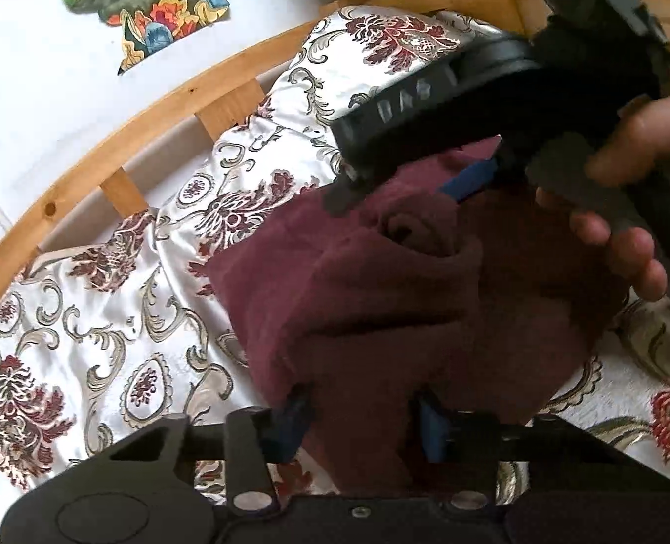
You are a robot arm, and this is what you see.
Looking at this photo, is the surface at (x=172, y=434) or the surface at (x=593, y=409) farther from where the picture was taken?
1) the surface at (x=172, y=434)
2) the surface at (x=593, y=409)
2

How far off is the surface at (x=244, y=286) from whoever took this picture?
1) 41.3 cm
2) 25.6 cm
2

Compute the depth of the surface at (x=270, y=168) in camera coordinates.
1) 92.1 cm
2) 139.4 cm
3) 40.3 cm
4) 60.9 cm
3

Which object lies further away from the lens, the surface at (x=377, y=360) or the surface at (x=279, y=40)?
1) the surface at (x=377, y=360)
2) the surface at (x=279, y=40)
2

